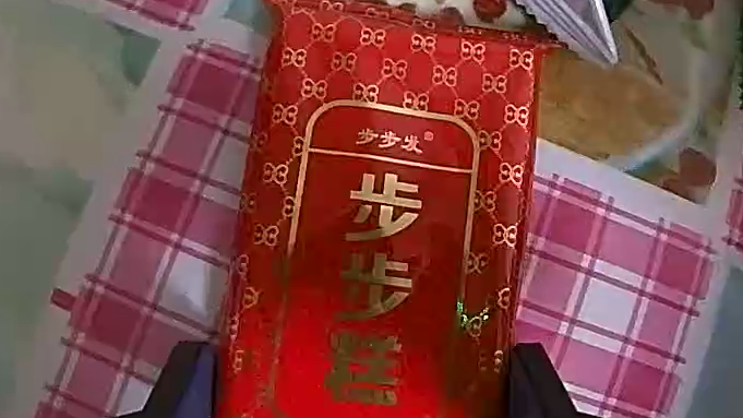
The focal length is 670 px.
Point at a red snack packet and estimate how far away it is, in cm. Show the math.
Position in the image: (392, 140)
Opposite edges: (234, 271), (514, 312)
Apparent size = sqrt((514 - 234)**2 + (312 - 271)**2) = 283 px
Physical size ~ 5.2 cm
Distance from the camera = focal length * physical size / apparent size = 670 * 5.2 / 283 = 12.3 cm
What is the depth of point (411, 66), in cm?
12.5
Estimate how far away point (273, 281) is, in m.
0.12
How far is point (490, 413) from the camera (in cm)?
11.5
